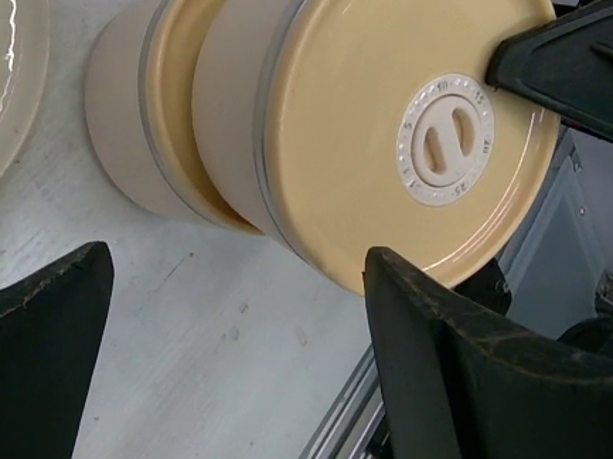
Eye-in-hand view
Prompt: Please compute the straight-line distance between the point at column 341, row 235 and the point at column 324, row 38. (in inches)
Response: 2.2 in.

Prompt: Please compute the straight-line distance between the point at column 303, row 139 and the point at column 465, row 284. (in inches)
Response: 14.0 in.

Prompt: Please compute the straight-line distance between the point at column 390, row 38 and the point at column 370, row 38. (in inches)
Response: 0.3 in.

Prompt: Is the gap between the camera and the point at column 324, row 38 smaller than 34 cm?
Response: Yes.

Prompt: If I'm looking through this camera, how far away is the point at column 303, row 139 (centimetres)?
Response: 14.9 cm.

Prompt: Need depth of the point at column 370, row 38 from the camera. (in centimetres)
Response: 15.3 cm.

